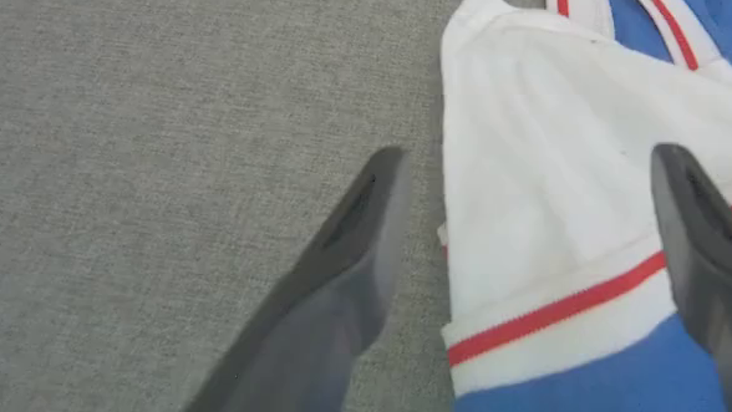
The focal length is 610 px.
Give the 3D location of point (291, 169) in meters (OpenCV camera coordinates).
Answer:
(-0.022, -0.012, 0.193)

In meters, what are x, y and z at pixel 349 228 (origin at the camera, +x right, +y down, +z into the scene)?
(-0.002, 0.003, 0.094)

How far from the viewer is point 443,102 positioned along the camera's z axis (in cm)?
18.6

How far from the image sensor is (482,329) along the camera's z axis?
14.9 centimetres

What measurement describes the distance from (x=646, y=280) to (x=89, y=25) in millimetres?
204

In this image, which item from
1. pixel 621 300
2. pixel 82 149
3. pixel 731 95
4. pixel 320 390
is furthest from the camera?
pixel 82 149

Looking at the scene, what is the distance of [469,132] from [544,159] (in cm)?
2.4

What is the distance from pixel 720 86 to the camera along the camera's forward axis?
0.546ft

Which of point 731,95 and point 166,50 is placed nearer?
point 731,95

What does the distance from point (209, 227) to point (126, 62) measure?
7.4 centimetres

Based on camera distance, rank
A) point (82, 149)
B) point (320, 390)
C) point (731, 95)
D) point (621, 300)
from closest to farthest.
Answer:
point (320, 390), point (621, 300), point (731, 95), point (82, 149)

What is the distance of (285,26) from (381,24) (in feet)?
0.11

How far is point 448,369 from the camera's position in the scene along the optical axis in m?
0.16

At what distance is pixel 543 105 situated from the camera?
178 millimetres

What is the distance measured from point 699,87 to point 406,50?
0.10 m

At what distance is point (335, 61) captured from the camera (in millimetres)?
214

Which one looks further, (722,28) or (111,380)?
(722,28)

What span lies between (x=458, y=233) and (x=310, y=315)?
88mm

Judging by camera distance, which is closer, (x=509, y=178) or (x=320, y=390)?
(x=320, y=390)

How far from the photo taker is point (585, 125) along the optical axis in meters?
0.17

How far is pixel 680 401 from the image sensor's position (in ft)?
0.46

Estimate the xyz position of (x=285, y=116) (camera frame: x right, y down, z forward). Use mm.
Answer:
(-25, -30, 204)

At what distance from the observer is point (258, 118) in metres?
0.20
